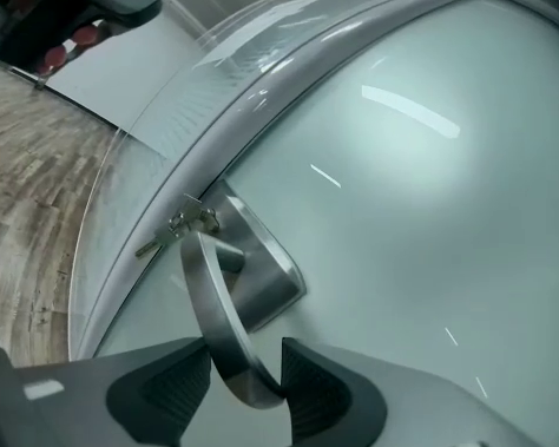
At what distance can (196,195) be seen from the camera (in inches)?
8.52

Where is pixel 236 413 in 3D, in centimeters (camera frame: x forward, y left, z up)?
(11.5, 3.4, -18.9)

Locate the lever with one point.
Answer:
(210,295)

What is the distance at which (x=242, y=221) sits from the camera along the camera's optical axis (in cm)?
17.0

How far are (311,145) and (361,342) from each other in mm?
190

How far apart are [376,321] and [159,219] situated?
0.261 meters

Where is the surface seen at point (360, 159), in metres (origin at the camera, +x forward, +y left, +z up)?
(0.165, -0.076, 0.060)

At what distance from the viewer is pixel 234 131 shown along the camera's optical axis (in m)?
0.205

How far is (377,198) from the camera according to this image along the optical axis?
14.5cm

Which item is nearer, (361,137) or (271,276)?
(271,276)

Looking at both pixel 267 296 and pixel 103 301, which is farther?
pixel 103 301

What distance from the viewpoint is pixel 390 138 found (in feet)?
0.521

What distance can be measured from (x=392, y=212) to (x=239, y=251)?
13.1cm

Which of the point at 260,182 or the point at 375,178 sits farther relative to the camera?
the point at 260,182

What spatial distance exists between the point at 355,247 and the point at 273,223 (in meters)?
0.080

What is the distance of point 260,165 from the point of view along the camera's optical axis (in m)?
0.217

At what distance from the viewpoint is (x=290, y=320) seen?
5.33 inches

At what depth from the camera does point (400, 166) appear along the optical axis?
146mm
